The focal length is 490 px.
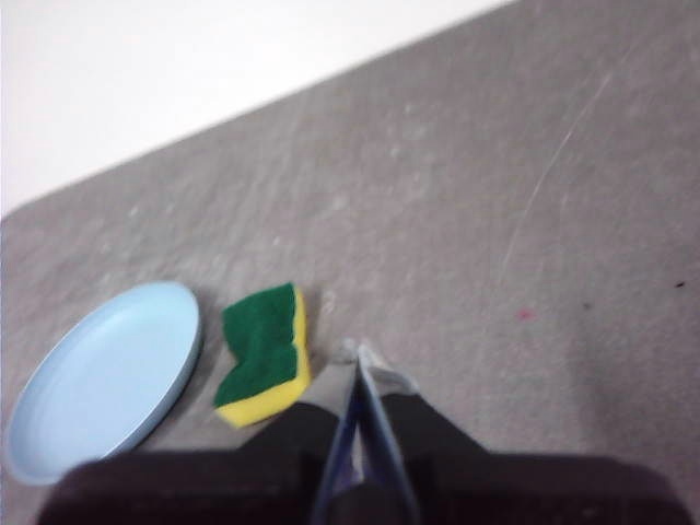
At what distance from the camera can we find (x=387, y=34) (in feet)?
2.326

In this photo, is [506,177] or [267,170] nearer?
[506,177]

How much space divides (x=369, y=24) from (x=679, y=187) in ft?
1.656

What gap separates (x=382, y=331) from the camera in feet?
1.199

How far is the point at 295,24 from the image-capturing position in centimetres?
70.7

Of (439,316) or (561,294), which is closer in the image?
(561,294)

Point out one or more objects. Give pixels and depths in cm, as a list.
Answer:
- cloth [263, 353]: 35.1 cm
- plate [103, 376]: 46.6 cm

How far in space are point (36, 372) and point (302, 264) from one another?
0.935ft

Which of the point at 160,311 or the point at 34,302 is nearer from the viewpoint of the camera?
the point at 160,311

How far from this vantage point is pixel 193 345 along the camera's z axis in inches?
16.40

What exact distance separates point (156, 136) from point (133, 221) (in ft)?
0.750

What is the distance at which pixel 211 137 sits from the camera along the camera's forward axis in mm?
779

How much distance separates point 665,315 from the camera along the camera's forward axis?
0.284m

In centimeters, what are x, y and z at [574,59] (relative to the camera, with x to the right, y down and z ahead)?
(21.6, -20.2, 49.7)

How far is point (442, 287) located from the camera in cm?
36.9

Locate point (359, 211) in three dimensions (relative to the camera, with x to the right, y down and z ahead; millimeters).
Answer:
(1, -48, 478)

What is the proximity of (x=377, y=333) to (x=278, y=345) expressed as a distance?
0.241 ft

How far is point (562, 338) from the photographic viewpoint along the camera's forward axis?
302 millimetres
